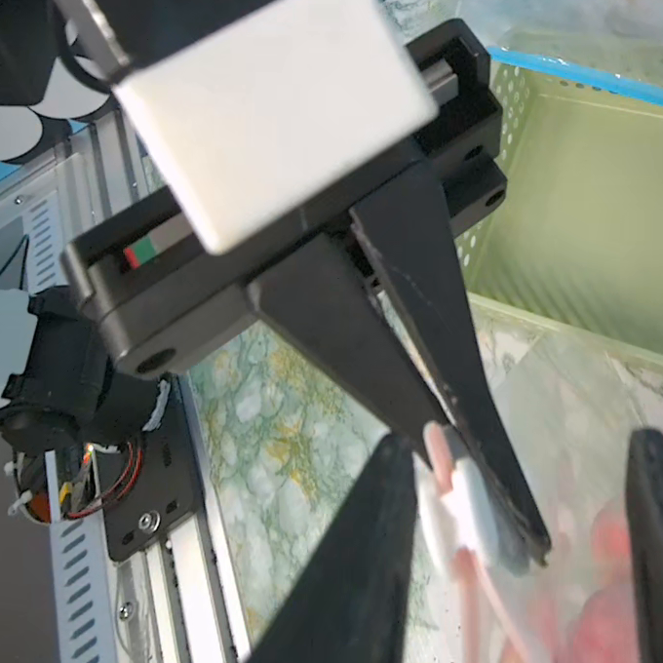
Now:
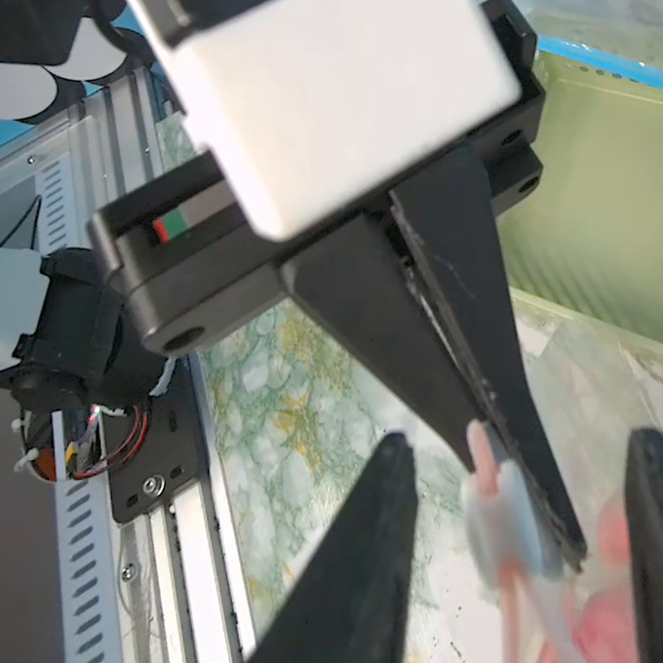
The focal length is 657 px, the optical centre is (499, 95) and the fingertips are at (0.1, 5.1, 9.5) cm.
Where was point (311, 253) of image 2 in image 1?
[274, 272]
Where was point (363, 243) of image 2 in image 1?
[324, 260]
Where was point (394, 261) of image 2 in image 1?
[357, 277]
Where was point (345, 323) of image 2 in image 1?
[309, 337]
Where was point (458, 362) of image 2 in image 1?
[423, 370]
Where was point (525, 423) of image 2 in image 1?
[486, 424]
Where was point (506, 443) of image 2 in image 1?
[468, 443]
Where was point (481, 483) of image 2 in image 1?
[437, 481]
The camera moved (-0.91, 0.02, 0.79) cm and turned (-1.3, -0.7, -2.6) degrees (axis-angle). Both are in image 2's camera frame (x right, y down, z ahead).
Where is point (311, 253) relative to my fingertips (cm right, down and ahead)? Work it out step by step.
In image 1: (274, 272)
Lens distortion: small
Corrected for the turn = (274, 272) rotated by (1.3, 0.7, 2.6) degrees = (277, 245)
Disparity in x = 277 - 311 = -34 px
Pixels from centre = 277 - 499 = -222 px
Depth = (focal length * move right - pixels from centre * move ahead) / disparity = (657 * (-0.91) - (-222) * 0.79) / (-34) = (-597.87 - (-175.38)) / (-34) = -422.49 / (-34) = 12.4 cm
Right of the camera ~ -3.6 cm
Down from the camera ~ 2.8 cm
Offset = (right, down, depth) - fingertips = (-3.6, 2.8, 12.4) - (0.1, 5.1, 9.5) = (-3.7, -2.3, 2.9) cm
Between the fingers? no
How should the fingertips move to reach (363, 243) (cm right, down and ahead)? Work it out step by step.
In image 1: (324, 260)
Lens distortion: small
Corrected for the turn = (324, 260) rotated by (1.3, 0.7, 2.6) degrees = (327, 236)
Disparity in x = 327 - 363 = -36 px
Pixels from centre = 327 - 499 = -172 px
Depth = (focal length * move right - pixels from centre * move ahead) / disparity = (657 * (-0.91) - (-172) * 0.79) / (-36) = (-597.87 - (-135.88)) / (-36) = -461.99 / (-36) = 12.8 cm
Right of the camera ~ -2.7 cm
Down from the camera ~ 2.7 cm
Offset = (right, down, depth) - fingertips = (-2.7, 2.7, 12.8) - (0.1, 5.1, 9.5) = (-2.8, -2.4, 3.3) cm
Between the fingers? no
